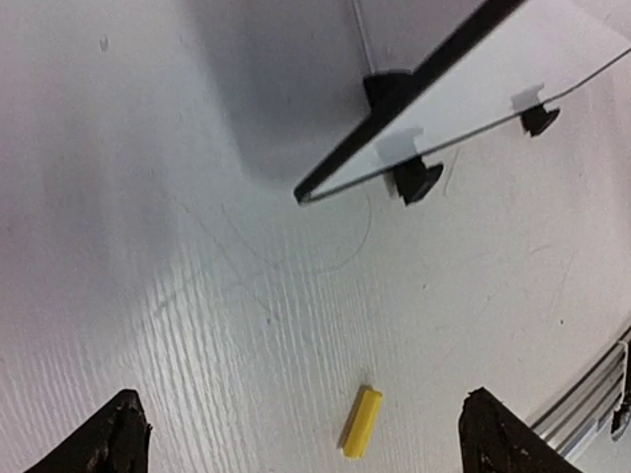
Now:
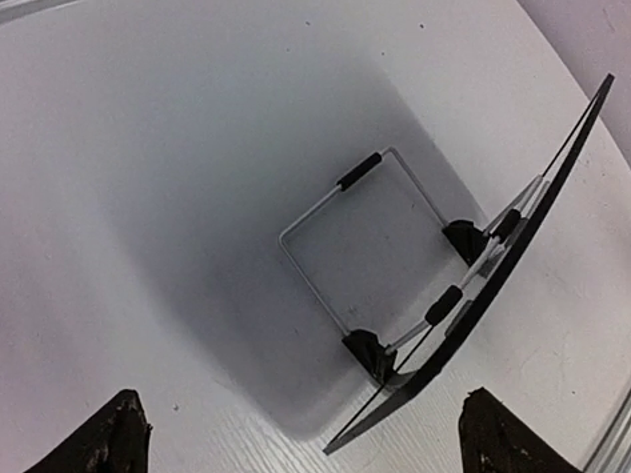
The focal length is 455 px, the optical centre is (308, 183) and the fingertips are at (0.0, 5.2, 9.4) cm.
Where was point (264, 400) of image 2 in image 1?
[232, 94]
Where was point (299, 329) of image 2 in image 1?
[317, 32]
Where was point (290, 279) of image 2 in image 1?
out of view
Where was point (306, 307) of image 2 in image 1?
[336, 13]
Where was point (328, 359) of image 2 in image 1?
[337, 91]
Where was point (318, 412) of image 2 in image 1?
[297, 156]
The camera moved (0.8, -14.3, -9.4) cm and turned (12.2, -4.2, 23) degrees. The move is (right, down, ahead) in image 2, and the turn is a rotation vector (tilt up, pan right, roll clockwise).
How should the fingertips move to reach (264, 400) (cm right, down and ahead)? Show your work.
In image 1: (232, 94)
Lens distortion: too large to triangulate
Depth by eye: about 31.0 cm
Right of the camera: about -3.3 cm
Down from the camera: about 16.1 cm
Offset = (right, down, depth) - fingertips = (-3.3, 16.1, 31.0) - (0.0, 5.2, 9.4) = (-3.3, 10.9, 21.6) cm
Between the fingers? no
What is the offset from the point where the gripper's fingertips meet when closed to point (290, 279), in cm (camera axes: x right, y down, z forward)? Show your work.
In image 1: out of view, so can't triangulate
Depth by eye: about 35.7 cm
Right of the camera = (x - centre x) * depth / focal length = (290 - 308) * 35.7 / 455 = -1.4 cm
Down from the camera = (y - centre y) * depth / focal length = (279 - 183) * 35.7 / 455 = 7.5 cm
Offset = (right, down, depth) - fingertips = (-1.4, 7.5, 35.7) - (0.0, 5.2, 9.4) = (-1.4, 2.3, 26.3) cm
Between the fingers? no
